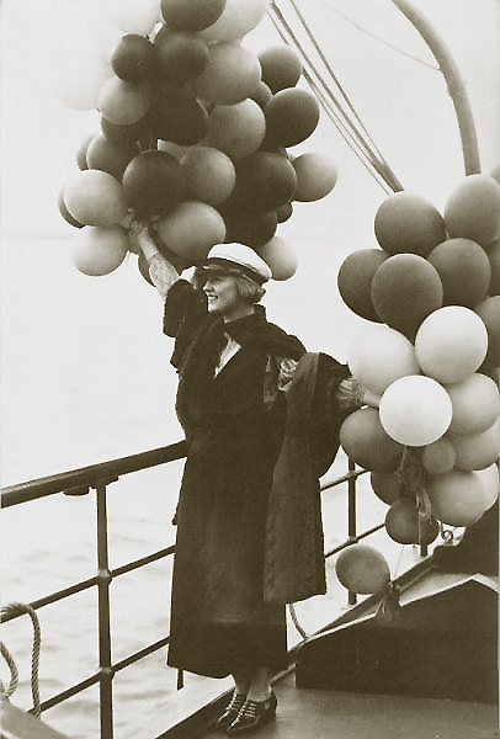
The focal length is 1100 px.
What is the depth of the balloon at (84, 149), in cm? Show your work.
Edges: (88, 135), (81, 171)
Real size ≈ 8.5 cm
Size in the image = √((88 − 81)² + (171 − 135)²) = 37 px
Depth = focal length × real size / size in the image = 1100 × 8.5 / 37 = 252.7 cm
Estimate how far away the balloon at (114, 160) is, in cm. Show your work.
Edges: (87, 148), (128, 163)
Real size ≈ 10.0 cm
Size in the image = √((128 − 87)² + (163 − 148)²) = 44 px
Depth = focal length × real size / size in the image = 1100 × 10.0 / 44 = 250.0 cm
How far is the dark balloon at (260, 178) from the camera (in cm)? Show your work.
Edges: (235, 182), (296, 182)
Real size ≈ 14.5 cm
Size in the image = 296 − 235 = 61 px
Depth = focal length × real size / size in the image = 1100 × 14.5 / 61 = 261.5 cm
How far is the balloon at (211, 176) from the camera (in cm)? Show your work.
Edges: (208, 147), (209, 205)
Real size ≈ 13.4 cm
Size in the image = √((209 − 208)² + (205 − 147)²) = 58 px
Depth = focal length × real size / size in the image = 1100 × 13.4 / 58 = 254.1 cm
